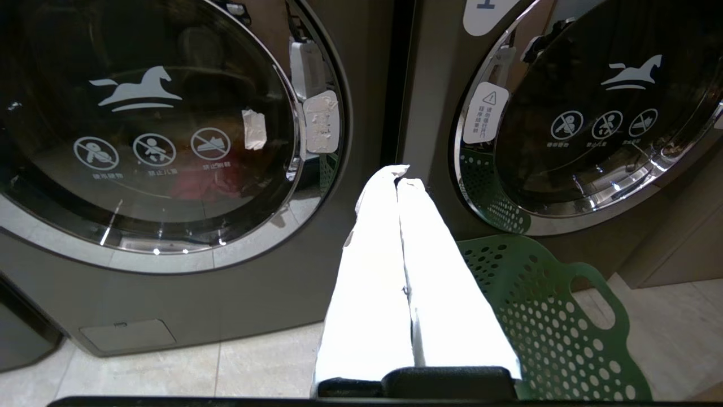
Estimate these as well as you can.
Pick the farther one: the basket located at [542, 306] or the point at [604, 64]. the basket located at [542, 306]
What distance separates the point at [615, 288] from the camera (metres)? about 1.047 metres
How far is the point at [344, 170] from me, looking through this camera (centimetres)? about 62.0 centimetres
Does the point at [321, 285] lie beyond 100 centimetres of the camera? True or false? false
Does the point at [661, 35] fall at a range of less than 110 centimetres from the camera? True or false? true
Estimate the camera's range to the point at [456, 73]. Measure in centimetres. about 50.9 centimetres
